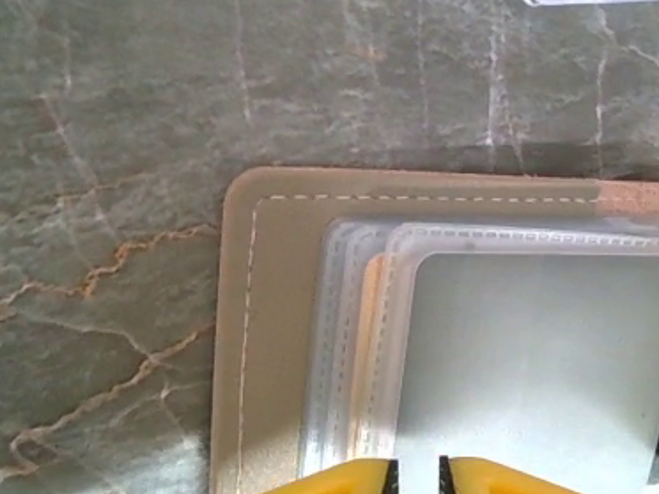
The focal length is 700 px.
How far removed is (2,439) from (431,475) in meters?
0.063

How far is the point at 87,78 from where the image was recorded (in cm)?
8.0

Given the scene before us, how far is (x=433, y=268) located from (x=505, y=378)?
0.081 feet

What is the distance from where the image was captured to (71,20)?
0.077 meters

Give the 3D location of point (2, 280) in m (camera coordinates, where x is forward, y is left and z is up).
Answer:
(0.084, 0.037, -0.004)

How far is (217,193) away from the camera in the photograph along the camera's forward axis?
3.55 inches

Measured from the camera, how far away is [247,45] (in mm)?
85

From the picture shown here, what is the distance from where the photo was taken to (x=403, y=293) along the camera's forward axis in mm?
100

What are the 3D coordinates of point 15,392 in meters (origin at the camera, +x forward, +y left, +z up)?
(0.090, 0.038, -0.018)

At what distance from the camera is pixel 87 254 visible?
0.087 m

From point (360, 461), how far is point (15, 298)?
0.149ft

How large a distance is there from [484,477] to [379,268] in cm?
3.2

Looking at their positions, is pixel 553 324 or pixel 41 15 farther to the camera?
pixel 553 324

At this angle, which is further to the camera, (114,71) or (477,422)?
(477,422)

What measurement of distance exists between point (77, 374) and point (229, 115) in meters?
0.038

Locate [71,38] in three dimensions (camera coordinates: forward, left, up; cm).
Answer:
(7.8, 2.7, 2.2)

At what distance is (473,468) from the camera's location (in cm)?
8.4

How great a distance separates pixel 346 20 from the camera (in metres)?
0.088

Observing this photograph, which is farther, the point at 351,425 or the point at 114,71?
the point at 351,425

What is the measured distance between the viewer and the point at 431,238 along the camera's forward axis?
0.323 ft

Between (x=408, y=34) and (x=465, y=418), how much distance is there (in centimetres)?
6.0
